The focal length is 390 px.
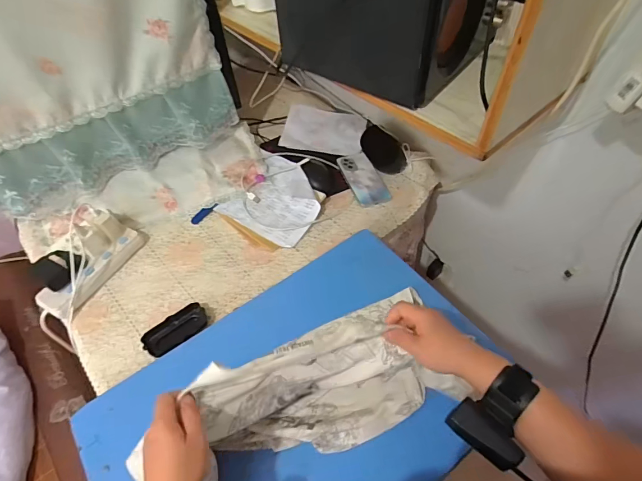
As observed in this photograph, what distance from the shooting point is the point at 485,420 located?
38.4 cm

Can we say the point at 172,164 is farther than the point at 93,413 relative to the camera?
Yes

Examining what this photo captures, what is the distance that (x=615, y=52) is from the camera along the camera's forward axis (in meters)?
0.555

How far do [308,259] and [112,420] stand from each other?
1.379ft

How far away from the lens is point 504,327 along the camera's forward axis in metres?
1.065

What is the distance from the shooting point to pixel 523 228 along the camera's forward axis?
0.835 meters

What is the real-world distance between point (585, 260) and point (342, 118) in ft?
2.145

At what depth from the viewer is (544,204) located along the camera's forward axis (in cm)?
76.6

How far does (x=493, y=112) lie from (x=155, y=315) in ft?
2.103

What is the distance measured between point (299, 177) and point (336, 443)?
0.553 meters

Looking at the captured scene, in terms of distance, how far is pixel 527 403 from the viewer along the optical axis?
0.371 metres

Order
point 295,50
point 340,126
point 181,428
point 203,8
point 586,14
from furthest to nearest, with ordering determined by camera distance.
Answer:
point 340,126 > point 203,8 > point 295,50 > point 586,14 > point 181,428

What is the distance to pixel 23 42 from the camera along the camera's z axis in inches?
25.46

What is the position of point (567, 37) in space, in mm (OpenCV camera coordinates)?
(314, -258, 491)

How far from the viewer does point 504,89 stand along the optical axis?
0.418 metres

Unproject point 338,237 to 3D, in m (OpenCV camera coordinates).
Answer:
(0.037, -0.006, 0.809)

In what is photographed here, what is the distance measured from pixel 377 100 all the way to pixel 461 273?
2.268 feet

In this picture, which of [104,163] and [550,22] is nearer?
[550,22]

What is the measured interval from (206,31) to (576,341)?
1.031m

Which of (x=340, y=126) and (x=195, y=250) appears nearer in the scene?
(x=195, y=250)

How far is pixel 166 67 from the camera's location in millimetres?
773

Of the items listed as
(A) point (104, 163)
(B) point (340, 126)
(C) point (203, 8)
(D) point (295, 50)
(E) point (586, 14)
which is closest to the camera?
(E) point (586, 14)

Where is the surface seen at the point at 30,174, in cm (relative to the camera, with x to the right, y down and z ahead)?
(-58.0, -13.3, 76.8)
